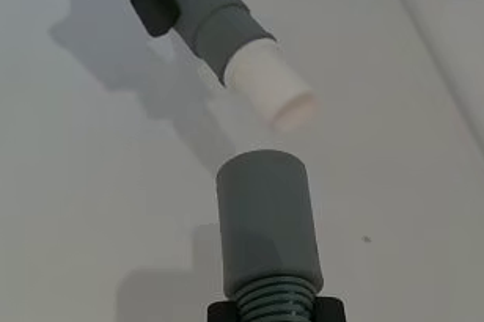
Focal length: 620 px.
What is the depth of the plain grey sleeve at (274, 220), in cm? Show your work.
Actual span: about 2.6 cm
Edge pixels: (221, 226), (311, 217)
Span in pixels = sqrt((311 - 221)^2 + (226 - 217)^2) = 90 px
Depth = focal length * actual span / span in pixels = 620 * 2.6 / 90 = 17.9 cm
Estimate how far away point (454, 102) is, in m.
0.478
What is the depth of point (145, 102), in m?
0.359
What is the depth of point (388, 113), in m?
0.440
